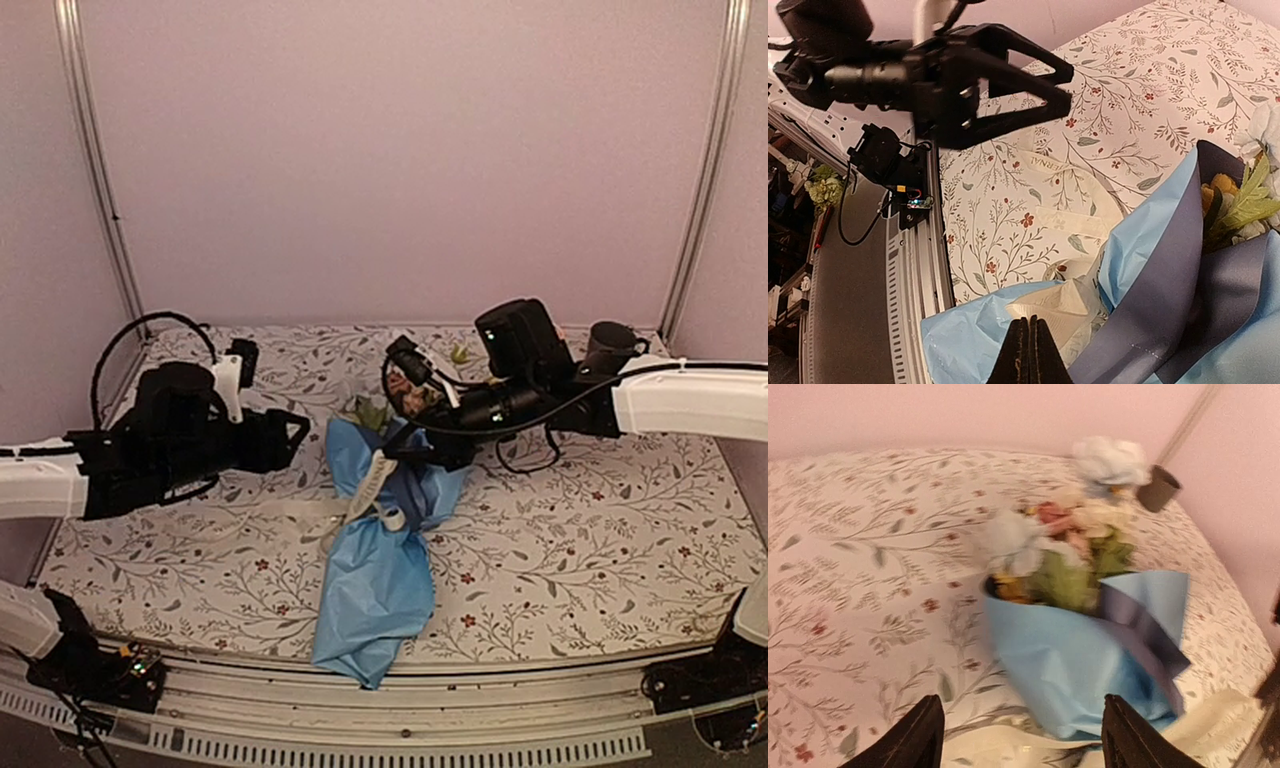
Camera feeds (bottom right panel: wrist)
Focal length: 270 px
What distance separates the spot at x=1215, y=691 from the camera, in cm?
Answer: 33.5 cm
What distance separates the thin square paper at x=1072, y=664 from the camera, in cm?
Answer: 19.5 cm
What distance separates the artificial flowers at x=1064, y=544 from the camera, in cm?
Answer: 24.2 cm
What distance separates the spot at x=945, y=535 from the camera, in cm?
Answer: 34.7 cm
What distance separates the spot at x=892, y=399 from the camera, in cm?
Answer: 36.6 cm
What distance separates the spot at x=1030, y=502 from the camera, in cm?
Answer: 44.3 cm
